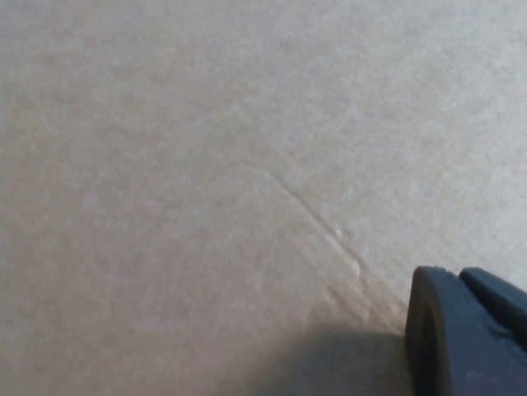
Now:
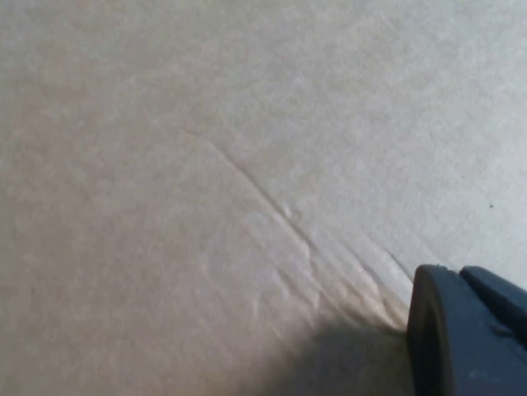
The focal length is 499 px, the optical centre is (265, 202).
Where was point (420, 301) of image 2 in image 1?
on the gripper
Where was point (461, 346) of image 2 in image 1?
on the gripper
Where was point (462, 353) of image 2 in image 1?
on the gripper
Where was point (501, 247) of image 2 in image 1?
out of view
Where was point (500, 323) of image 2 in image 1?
on the gripper
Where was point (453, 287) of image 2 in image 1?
on the gripper
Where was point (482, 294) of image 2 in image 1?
on the gripper
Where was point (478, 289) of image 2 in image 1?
on the gripper
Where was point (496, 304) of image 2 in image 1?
on the gripper
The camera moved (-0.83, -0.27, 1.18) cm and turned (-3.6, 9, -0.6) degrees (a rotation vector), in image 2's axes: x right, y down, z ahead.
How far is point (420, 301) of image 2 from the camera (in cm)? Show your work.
Same point in image 1: it moves with the camera, so can't triangulate
Depth ≈ 10.9 cm
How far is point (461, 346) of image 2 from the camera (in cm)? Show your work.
Same point in image 1: it moves with the camera, so can't triangulate
Depth ≈ 7.8 cm
